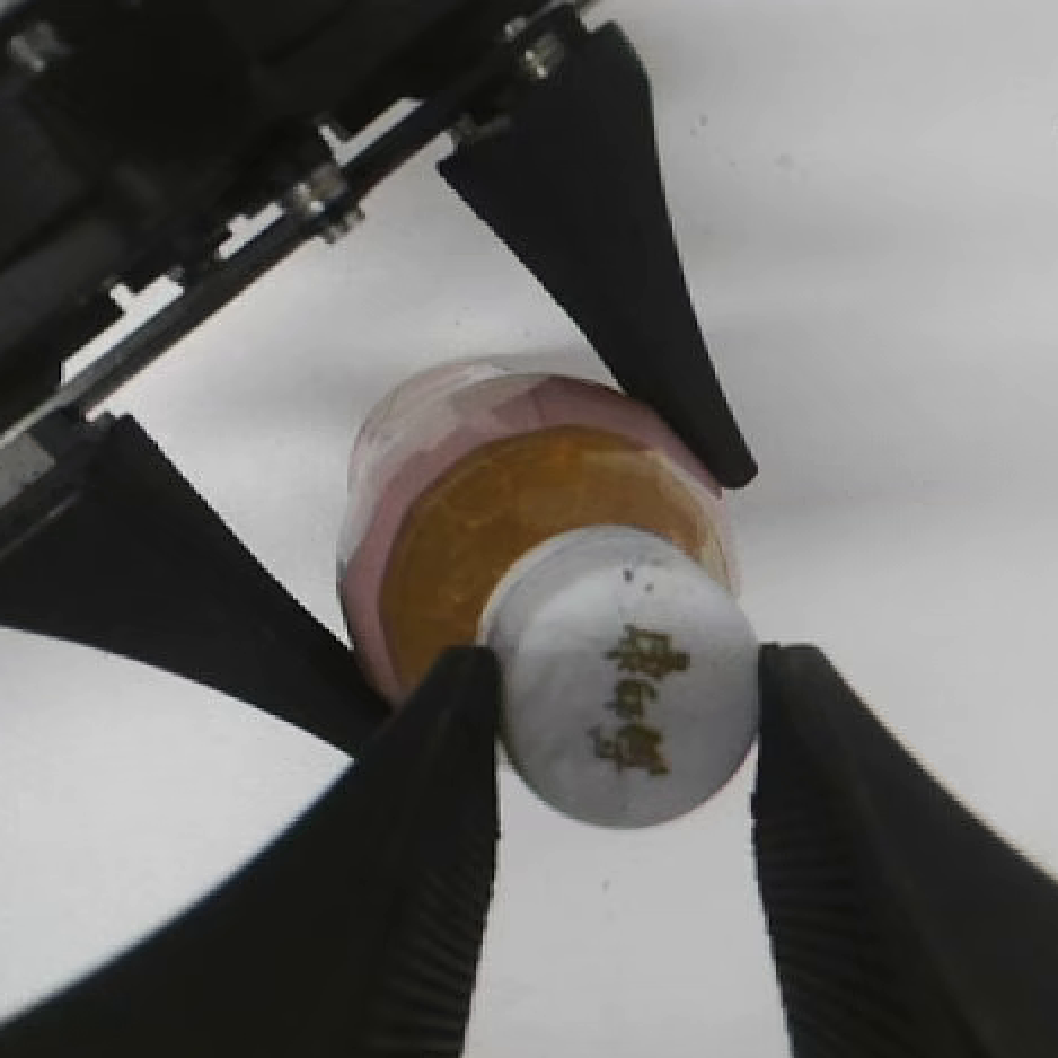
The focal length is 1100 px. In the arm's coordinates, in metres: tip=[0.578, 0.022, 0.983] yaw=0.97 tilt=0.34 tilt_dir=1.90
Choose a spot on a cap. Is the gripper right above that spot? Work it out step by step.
Cap: at (626, 707)
Spot straight below the gripper: (631, 731)
Error right in the image ≈ -0.002 m
Error up in the image ≈ 0.005 m
Image right, in the arm's axes = (cos(yaw), sin(yaw)) = (cos(0.97), sin(0.97)) = (0.565, 0.825)
Image up, in the arm's axes = (-sin(yaw), cos(yaw)) = (-0.825, 0.565)
Move = error right * image right + error up * image up = -0.002 * (0.565, 0.825) + 0.005 * (-0.825, 0.565) = (-0.005, 0.001) m
Target = tip + move = (0.578, 0.022) + (-0.005, 0.001) = (0.573, 0.023) m
Length of the move = sqrt((-0.005)^2 + 0.001^2) = 0.005 m
Lined up (within 0.02 m)? 0.005 < 0.02, so yes
